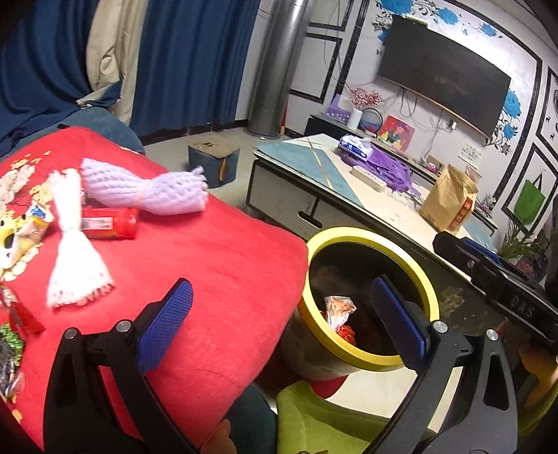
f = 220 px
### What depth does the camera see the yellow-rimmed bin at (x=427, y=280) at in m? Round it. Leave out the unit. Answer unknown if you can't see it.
0.34

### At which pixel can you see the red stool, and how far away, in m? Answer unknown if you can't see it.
unknown

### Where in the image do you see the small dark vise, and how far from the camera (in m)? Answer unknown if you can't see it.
unknown

